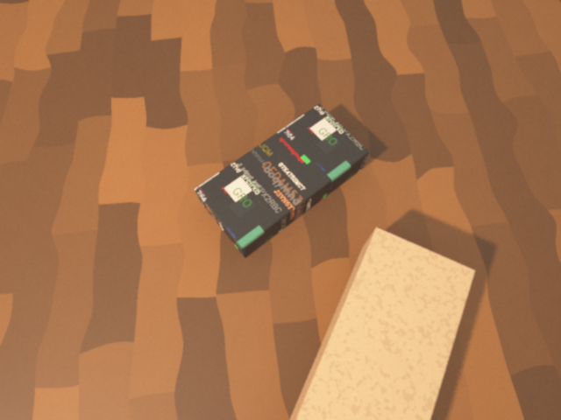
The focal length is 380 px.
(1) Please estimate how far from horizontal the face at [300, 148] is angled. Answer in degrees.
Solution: 0 deg
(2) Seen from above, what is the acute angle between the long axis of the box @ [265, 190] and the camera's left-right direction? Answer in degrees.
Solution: 39 deg
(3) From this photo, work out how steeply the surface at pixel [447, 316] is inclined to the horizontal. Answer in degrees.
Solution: 0 deg
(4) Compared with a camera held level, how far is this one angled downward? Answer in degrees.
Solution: 68 deg
